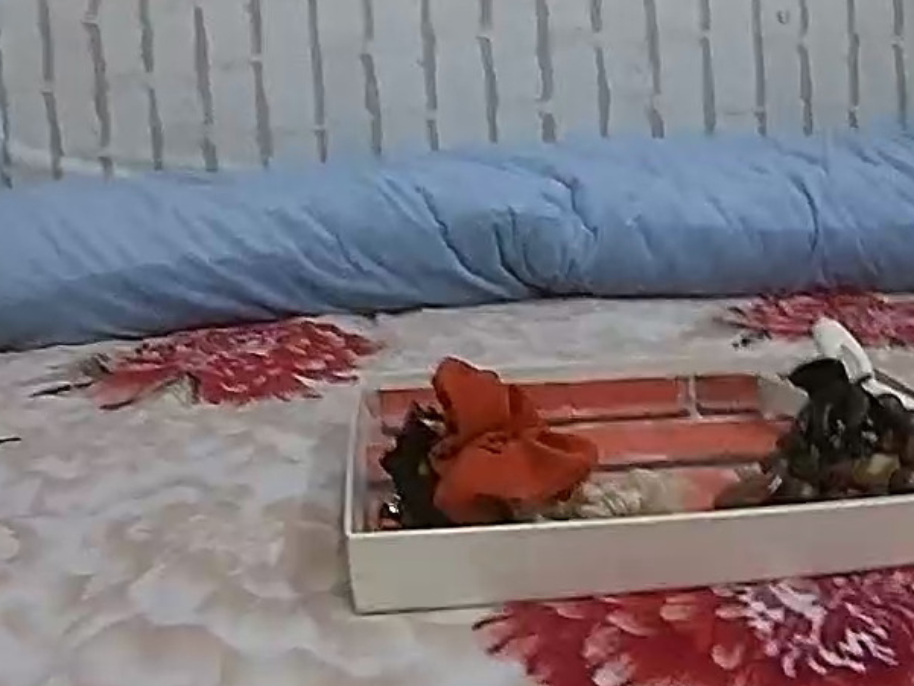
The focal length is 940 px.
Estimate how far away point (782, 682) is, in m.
0.318
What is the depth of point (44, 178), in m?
1.258
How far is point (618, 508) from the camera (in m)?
0.412
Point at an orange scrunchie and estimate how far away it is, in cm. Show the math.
Position in the image: (501, 463)
Endpoints: (440, 440), (595, 446)
Size in the image = √((595 - 440)² + (446 - 440)²) = 155 px
Physical size ≈ 6.9 cm
Distance from the camera = focal length × physical size / size in the image = 940 × 6.9 / 155 = 41.8 cm
